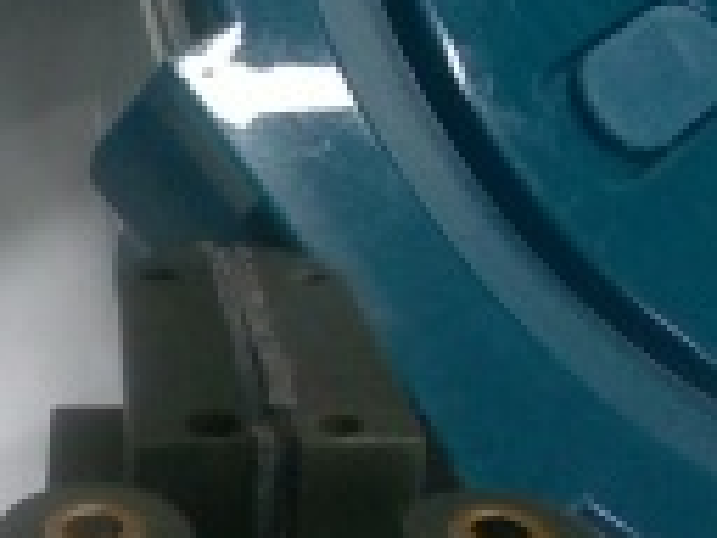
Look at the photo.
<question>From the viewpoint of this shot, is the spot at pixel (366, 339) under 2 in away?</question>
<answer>No</answer>
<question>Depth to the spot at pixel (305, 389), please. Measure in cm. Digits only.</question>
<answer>8.8</answer>
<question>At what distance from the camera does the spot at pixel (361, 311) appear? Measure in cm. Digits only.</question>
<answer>10.1</answer>
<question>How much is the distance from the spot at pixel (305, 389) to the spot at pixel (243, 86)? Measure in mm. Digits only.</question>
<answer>38</answer>
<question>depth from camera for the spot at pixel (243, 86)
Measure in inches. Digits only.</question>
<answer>4.6</answer>
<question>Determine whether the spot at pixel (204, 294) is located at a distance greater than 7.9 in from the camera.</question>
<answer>No</answer>
